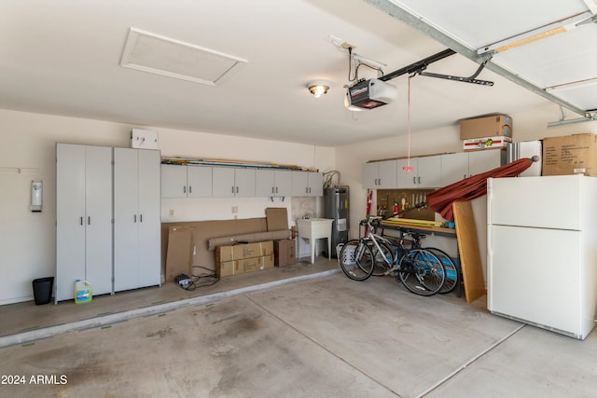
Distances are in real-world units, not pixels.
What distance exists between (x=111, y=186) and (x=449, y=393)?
180 inches

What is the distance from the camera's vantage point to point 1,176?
3.86 m

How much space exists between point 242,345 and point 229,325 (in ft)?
1.57

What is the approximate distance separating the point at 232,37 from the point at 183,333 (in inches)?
116

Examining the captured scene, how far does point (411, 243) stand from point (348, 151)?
109 inches

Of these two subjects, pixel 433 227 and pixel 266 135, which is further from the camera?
pixel 266 135

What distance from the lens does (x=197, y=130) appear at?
5141mm

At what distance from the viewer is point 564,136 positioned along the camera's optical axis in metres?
3.42

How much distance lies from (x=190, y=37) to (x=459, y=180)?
416 centimetres

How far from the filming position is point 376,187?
5.76 meters

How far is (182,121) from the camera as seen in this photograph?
4.51 metres

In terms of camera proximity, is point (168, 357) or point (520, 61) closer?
point (520, 61)

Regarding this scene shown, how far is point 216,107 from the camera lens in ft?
12.3

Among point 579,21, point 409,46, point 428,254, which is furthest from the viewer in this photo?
point 428,254

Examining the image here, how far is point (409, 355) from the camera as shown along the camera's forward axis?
2.74 metres

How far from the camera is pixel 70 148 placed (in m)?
3.88

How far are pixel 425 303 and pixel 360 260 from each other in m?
1.41

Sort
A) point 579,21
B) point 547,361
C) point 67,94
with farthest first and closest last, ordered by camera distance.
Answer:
point 67,94, point 547,361, point 579,21

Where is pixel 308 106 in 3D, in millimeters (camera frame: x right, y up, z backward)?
(125, 1183, -3725)

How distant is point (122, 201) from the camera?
4215mm

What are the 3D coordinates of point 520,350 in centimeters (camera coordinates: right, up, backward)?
(213, -146, -279)

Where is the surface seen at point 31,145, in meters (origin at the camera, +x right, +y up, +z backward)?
(-3.69, 0.73, -4.01)
